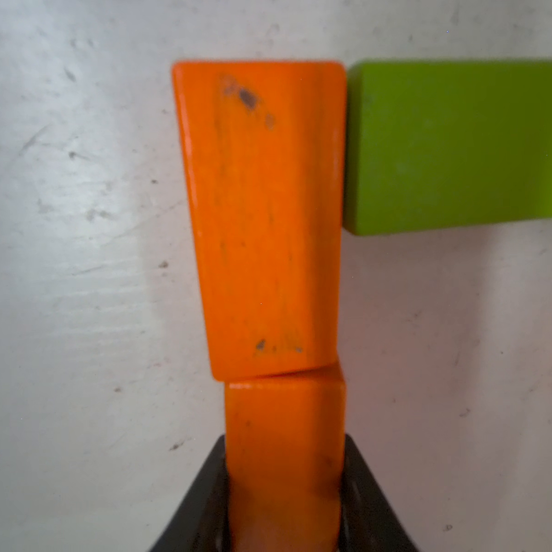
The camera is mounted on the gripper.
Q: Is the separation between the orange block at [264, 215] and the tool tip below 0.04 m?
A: No
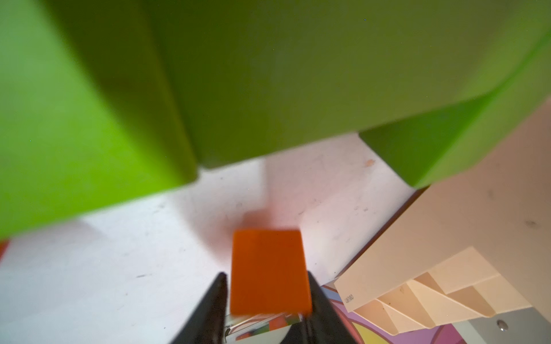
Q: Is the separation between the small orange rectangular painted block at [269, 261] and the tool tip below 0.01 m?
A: No
